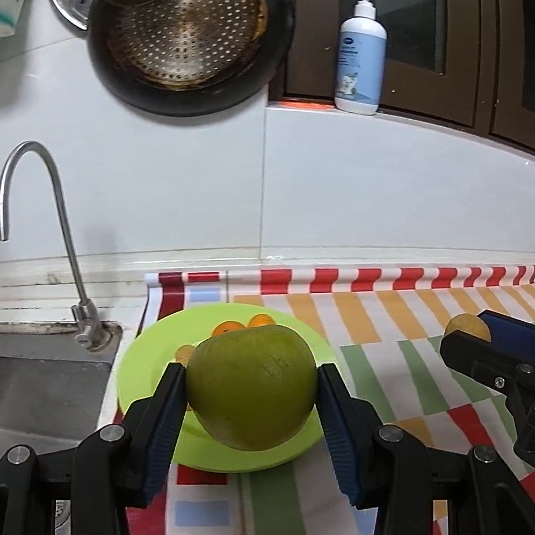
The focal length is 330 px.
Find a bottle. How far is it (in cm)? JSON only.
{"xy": [363, 37], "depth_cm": 29.5}
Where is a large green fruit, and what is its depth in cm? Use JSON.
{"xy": [250, 381], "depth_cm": 9.8}
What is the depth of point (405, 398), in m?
0.30
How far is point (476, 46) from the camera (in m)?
0.33
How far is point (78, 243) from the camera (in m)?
0.41
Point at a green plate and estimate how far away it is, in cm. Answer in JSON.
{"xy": [151, 352], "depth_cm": 32.7}
